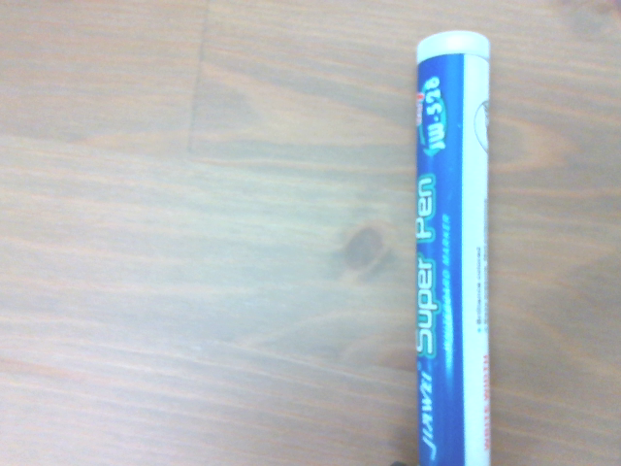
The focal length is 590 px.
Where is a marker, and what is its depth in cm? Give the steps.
Position in the image: (451, 252)
Edge pixels: (416, 248), (487, 248)
Apparent span = 487 - 416 = 71 px
Real span ≈ 1.6 cm
Depth = focal length × real span / apparent span = 590 × 1.6 / 71 = 13.3 cm
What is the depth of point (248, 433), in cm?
15.1
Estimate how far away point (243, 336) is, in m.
0.152
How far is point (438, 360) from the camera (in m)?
0.135
